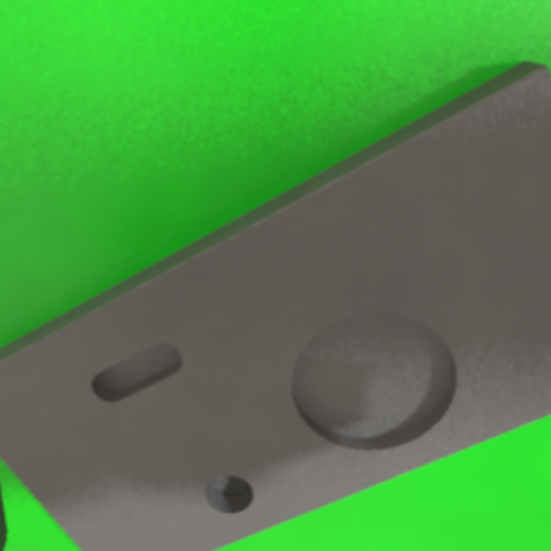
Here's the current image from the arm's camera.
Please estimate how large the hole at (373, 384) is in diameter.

about 3 centimetres

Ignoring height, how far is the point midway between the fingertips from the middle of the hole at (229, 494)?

about 3 centimetres

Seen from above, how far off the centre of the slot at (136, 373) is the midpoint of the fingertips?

about 3 centimetres

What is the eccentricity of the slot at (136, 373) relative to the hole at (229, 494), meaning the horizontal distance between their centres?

about 3 centimetres

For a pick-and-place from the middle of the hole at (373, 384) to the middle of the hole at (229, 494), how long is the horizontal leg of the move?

about 4 centimetres

